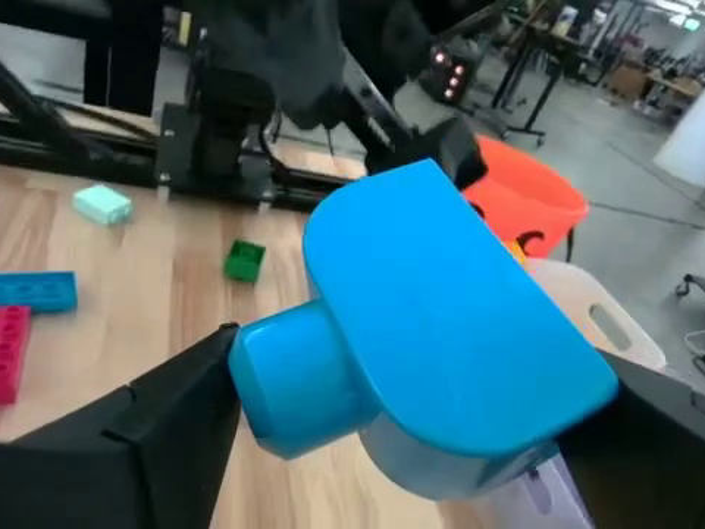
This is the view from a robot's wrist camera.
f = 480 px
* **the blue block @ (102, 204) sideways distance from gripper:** Left 23.5 centimeters
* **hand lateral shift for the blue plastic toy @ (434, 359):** Right 0.4 centimeters
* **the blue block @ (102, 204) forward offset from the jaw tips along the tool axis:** 32.8 centimeters
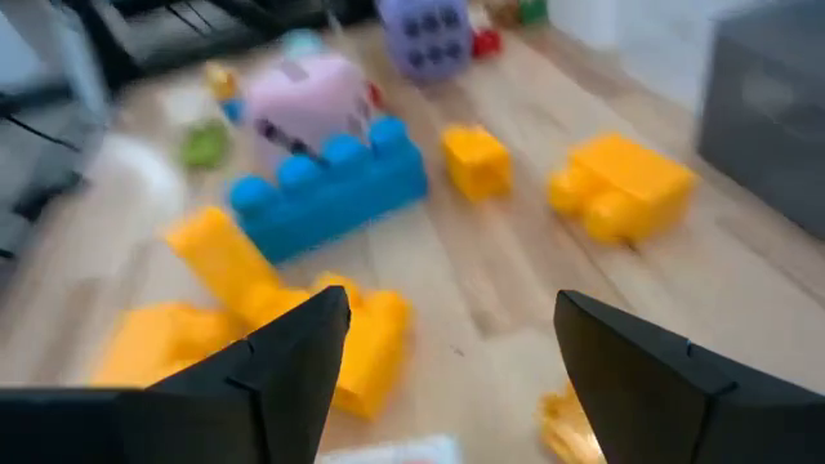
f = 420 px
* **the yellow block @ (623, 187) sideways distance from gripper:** Right 10.7 centimeters
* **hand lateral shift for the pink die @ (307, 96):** Left 8.5 centimeters
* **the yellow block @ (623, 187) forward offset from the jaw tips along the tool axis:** 13.3 centimeters
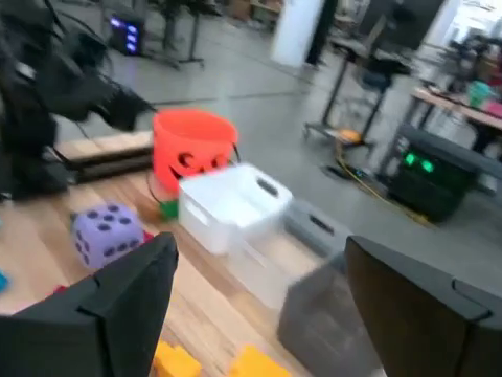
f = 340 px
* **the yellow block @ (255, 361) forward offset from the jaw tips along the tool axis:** 21.4 centimeters
